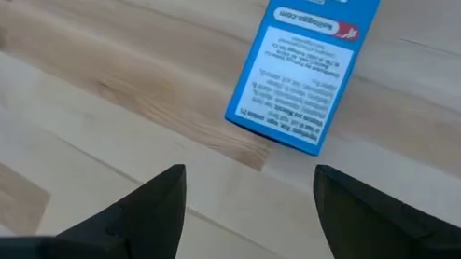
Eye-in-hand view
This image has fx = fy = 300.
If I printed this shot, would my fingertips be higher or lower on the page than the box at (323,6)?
lower
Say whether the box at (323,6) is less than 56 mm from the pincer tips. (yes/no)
no
